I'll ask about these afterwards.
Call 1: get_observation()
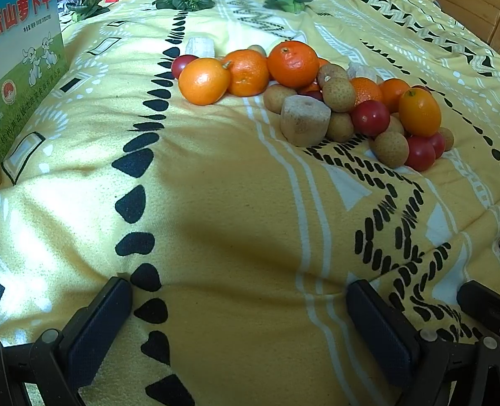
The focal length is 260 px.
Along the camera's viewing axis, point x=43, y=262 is 3.1 in out.
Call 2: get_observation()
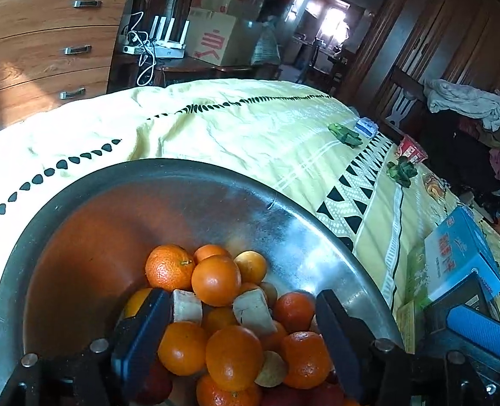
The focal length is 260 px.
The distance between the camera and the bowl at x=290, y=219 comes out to 10.1 in.
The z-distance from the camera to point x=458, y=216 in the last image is 13.7 in.
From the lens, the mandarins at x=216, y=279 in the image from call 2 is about 6.8 in away.
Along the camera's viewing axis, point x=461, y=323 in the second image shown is 8.1 in out.
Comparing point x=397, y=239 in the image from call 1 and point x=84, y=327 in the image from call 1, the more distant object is point x=397, y=239 in the image from call 1.
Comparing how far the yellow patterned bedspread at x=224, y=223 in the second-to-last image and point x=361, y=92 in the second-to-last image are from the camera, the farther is point x=361, y=92 in the second-to-last image.
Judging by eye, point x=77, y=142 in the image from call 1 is 4.3 in from the camera.
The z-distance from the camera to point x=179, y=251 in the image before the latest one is 3.5 in.
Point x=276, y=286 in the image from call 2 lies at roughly 9.9 in from the camera.
